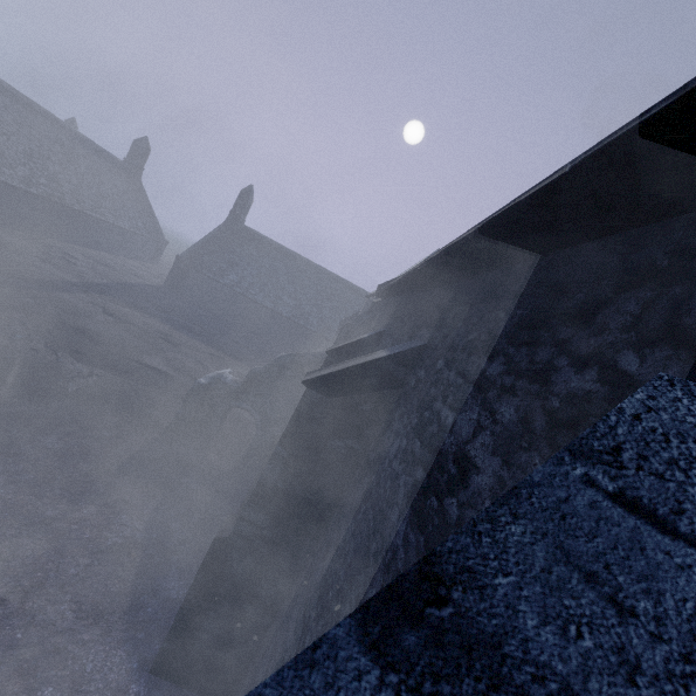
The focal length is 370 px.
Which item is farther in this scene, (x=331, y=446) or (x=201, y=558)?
(x=201, y=558)

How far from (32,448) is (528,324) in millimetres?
10177

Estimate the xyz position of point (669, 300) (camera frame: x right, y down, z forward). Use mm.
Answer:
(1288, -190, 1503)

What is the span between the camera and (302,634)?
365 centimetres

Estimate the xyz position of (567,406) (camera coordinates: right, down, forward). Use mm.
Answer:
(1027, 276, 1741)

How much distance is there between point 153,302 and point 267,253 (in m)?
15.5

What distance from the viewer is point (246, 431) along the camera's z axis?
14435 millimetres

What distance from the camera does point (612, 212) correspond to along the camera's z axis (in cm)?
186

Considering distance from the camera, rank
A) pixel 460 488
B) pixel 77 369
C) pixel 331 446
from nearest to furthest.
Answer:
pixel 460 488 < pixel 331 446 < pixel 77 369

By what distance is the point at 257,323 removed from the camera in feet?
118

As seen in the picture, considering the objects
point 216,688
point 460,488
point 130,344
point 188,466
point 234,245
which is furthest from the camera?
point 234,245

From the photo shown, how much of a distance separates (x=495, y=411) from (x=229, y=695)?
6061 mm

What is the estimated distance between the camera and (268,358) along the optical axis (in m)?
28.7

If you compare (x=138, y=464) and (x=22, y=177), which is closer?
(x=138, y=464)

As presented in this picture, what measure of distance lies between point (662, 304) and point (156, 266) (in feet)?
172

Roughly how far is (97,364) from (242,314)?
896 inches

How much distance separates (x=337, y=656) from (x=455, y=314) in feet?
13.1

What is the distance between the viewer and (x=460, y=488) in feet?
7.42

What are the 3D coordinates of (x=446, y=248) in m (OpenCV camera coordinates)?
(0.98, -0.99, 3.79)

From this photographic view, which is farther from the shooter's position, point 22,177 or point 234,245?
point 234,245

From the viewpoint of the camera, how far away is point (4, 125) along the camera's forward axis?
27.1 metres

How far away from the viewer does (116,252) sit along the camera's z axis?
39637mm

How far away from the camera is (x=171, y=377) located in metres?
15.8
